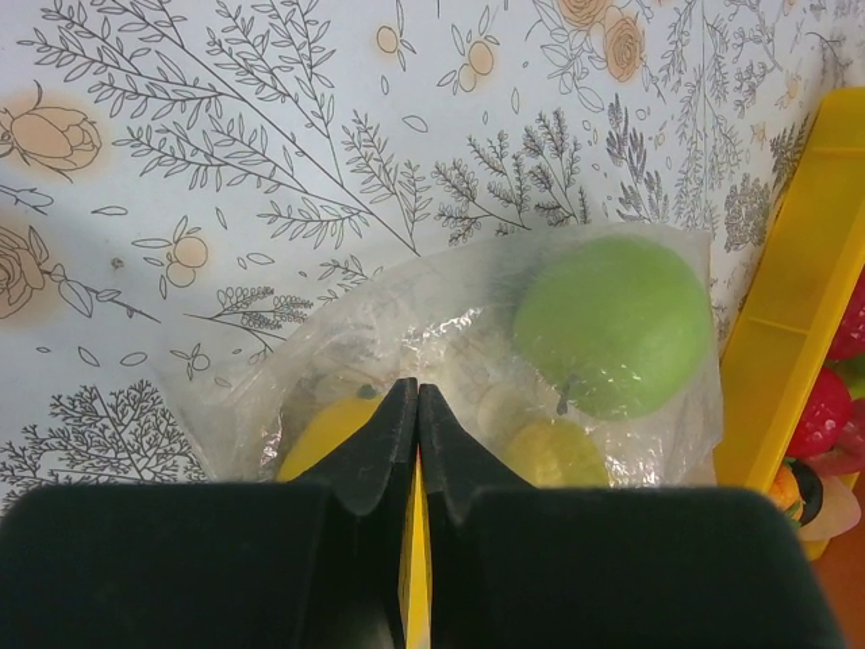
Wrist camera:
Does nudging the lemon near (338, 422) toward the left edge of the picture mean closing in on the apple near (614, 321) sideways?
no

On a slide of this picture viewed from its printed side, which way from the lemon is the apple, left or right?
right

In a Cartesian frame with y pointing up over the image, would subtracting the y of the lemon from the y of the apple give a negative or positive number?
positive

